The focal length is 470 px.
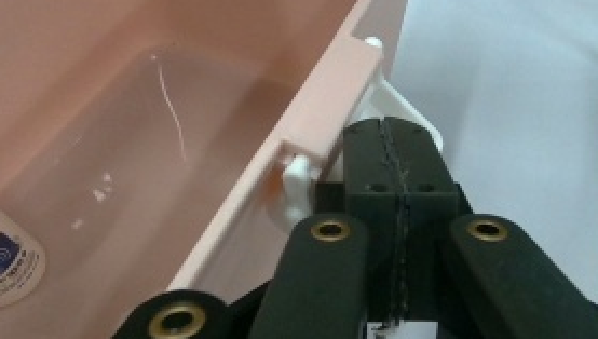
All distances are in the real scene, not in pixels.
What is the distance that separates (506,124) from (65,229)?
0.23 metres

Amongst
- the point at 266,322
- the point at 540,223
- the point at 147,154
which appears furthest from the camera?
the point at 147,154

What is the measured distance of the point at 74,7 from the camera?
0.24 metres

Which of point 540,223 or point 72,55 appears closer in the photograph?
point 540,223

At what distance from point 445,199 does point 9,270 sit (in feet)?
0.56

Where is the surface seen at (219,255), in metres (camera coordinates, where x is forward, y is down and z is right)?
(0.078, 0.014, -0.013)

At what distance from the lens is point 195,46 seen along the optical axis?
27.6cm

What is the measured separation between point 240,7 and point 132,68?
7.8 cm

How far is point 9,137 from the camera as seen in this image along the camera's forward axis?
0.23 metres

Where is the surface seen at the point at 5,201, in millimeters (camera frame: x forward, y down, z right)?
(228, 15, -132)

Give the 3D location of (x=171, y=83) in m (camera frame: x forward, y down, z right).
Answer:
(0.271, -0.048, -0.070)

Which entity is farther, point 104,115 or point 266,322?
point 104,115

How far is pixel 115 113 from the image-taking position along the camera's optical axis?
10.15 inches

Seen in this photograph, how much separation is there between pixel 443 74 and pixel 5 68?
221 mm

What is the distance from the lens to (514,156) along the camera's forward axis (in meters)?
0.24

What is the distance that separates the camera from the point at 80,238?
0.714 ft

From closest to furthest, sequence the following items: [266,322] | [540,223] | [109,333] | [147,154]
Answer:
[266,322], [109,333], [540,223], [147,154]

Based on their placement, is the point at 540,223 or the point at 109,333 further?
the point at 540,223

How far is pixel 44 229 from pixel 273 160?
18.1 cm

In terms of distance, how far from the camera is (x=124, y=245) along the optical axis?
0.708 feet

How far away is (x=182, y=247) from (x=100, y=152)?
0.231 ft

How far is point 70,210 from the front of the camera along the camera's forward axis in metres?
0.23

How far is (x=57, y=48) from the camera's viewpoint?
0.23 metres
